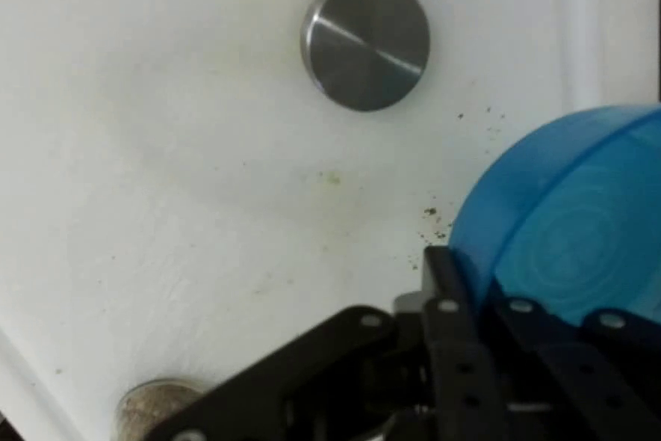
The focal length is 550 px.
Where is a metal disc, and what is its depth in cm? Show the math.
Position in the image: (364, 39)
Endpoints: (301, 43), (429, 43)
Span in pixels = 429 - 301 = 128 px
Real span ≈ 4.4 cm
Depth = focal length · real span / span in pixels = 550 · 4.4 / 128 = 18.9 cm
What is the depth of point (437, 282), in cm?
14.3
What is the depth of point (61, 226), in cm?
19.9
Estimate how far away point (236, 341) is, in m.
0.240
